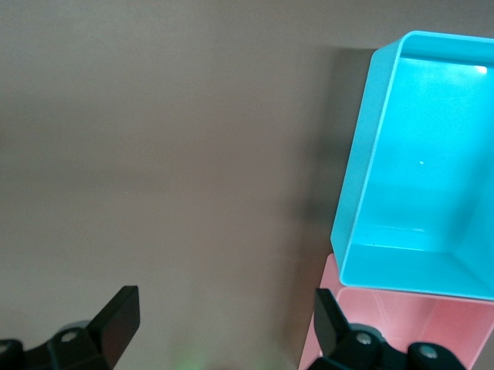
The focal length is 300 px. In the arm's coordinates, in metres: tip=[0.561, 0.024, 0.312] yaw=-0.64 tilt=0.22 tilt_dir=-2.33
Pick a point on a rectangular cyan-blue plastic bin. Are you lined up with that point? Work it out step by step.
Rectangular cyan-blue plastic bin: at (414, 225)
Spot straight below the gripper: (244, 159)
Error right in the picture: about 0.278 m
Error up in the picture: about -0.114 m
Picture right, in the arm's axes = (cos(yaw), sin(yaw)) = (cos(-0.64), sin(-0.64)) = (0.802, -0.597)
Picture up, in the arm's axes = (-sin(yaw), cos(yaw)) = (0.597, 0.802)
Move = error right * picture right + error up * picture up = 0.278 * (0.802, -0.597) + (-0.114) * (0.597, 0.802) = (0.155, -0.257) m
New position = tip + move = (0.561, 0.024) + (0.155, -0.257) = (0.716, -0.233) m
Distance to move = sqrt(0.155^2 + (-0.257)^2) = 0.300 m
Lined up (within 0.02 m)? 0.300 >= 0.02, so no
